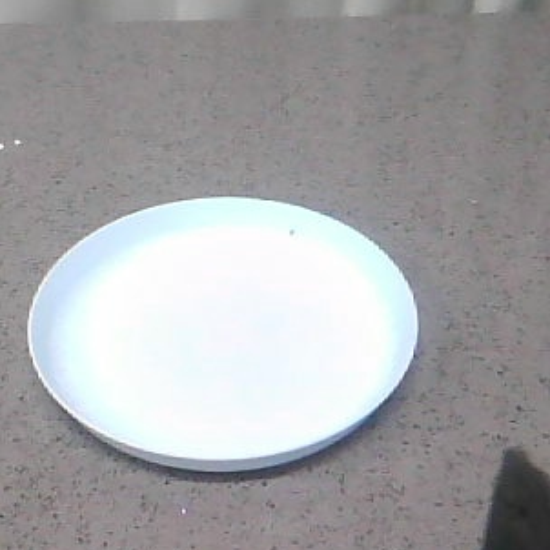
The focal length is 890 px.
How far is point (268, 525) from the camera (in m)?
0.358
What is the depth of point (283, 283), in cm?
46.6
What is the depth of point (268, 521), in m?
0.360
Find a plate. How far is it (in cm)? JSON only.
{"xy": [213, 334], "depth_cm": 44.0}
